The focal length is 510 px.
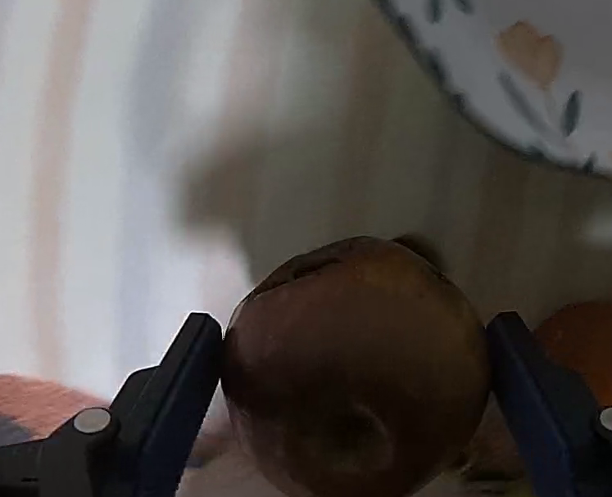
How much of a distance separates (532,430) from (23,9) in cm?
18.1

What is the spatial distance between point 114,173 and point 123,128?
1.4cm

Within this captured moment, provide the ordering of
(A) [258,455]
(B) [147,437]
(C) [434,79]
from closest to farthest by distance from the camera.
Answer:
(B) [147,437] → (A) [258,455] → (C) [434,79]

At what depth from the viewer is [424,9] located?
11.8 cm

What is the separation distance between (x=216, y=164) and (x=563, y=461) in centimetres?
11.4

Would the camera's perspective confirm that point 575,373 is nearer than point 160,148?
Yes

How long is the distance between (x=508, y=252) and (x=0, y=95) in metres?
0.17

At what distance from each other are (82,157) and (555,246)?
147 mm

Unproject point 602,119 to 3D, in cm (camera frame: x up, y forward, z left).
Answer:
(3.5, 12.2, -8.5)

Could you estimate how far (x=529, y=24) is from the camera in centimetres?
11.8

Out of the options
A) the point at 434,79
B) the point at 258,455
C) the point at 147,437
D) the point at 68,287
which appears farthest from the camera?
the point at 68,287

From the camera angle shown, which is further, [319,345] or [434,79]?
[434,79]

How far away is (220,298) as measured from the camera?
14.7 centimetres

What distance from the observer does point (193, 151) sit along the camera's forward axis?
0.14 meters

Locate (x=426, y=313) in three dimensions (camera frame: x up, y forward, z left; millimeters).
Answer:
(-12, 91, -22)

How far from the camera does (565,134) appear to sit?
0.12 m

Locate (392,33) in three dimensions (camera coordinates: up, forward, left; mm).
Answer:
(59, 129, -24)

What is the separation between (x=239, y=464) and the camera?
15.9cm

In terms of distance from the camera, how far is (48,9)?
0.435 feet

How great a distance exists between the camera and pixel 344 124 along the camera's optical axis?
13.5 centimetres

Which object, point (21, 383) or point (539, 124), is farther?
point (21, 383)

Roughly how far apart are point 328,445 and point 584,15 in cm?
13.1

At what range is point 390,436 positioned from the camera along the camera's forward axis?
88mm
